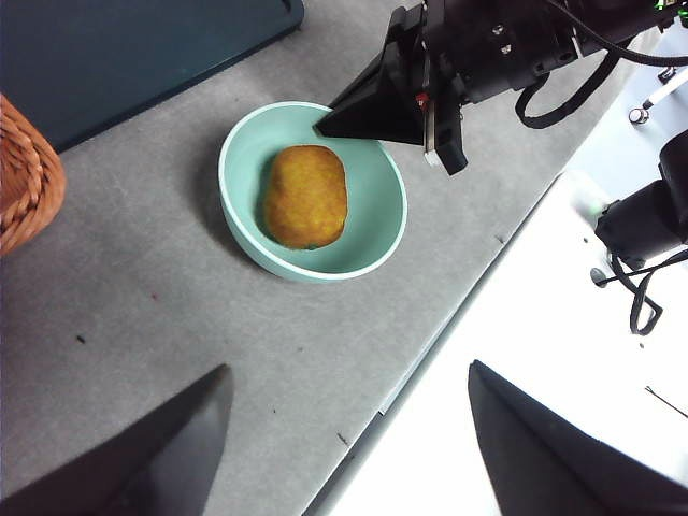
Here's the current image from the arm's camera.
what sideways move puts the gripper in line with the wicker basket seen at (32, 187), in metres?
Left: 0.145 metres.

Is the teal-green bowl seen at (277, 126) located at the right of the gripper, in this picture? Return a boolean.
False

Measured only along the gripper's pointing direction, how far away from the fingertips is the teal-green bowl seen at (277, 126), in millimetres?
223 millimetres.

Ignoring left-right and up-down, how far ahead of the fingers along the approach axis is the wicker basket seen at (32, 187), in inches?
4.5 inches.

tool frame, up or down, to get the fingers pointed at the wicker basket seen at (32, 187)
Up.

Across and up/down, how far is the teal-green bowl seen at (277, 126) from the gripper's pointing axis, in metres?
Left: 0.049 metres and up: 0.040 metres.

